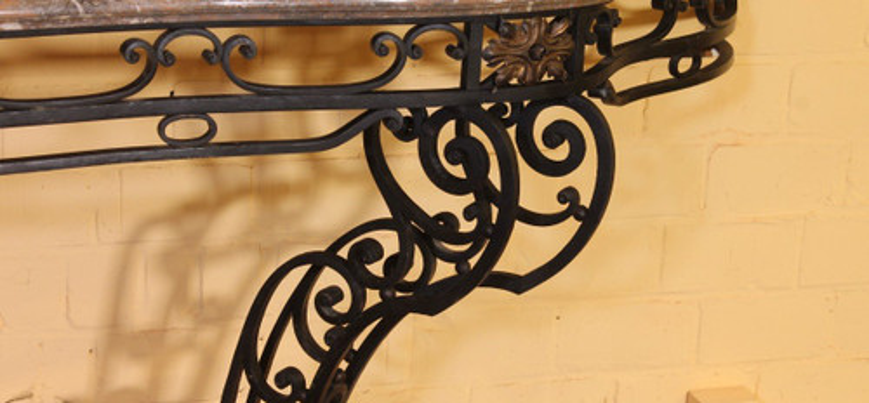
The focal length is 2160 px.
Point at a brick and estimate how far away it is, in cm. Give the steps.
Pixel: (722, 105)
Endpoints: (647, 124), (788, 87)
Size in the image = sqrt((788 - 647)^2 + (124 - 87)^2) = 146 px
Actual size ≈ 21.0 cm
Depth = focal length * actual size / size in the image = 2160 * 21.0 / 146 = 310.7 cm
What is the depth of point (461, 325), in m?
3.12
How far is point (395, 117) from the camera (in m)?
2.45
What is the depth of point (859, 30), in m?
3.14
